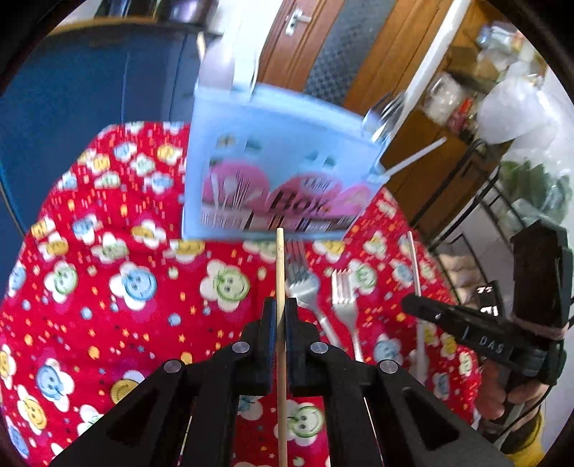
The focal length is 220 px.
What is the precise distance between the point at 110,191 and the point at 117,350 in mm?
186

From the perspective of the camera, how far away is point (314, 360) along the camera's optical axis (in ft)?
0.231

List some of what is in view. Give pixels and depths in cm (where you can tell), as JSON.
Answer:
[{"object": "light blue chopstick box", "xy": [258, 172], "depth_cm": 15.2}, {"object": "wooden chopstick", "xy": [280, 266], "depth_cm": 13.8}, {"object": "black wire rack", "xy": [484, 201]}, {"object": "blue cabinet", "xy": [90, 90]}]

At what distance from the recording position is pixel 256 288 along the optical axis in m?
0.179

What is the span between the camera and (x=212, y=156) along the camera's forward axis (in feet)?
0.445

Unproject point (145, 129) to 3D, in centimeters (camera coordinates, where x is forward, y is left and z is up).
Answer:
(28.2, 23.1, 19.6)

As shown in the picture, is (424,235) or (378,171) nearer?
(378,171)

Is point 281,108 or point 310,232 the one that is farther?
point 310,232

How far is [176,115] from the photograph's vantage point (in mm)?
901

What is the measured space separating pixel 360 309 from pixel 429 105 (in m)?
1.225

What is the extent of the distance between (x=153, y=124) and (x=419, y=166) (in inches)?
41.45

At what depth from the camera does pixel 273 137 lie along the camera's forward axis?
13.2 cm

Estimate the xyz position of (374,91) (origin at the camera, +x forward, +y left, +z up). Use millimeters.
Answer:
(1002, -550, 923)

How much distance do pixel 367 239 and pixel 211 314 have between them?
230mm

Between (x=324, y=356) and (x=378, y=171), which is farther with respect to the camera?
(x=378, y=171)

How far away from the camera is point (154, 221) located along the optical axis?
0.654 feet

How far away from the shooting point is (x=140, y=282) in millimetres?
141

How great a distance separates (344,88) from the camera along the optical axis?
40.19 inches
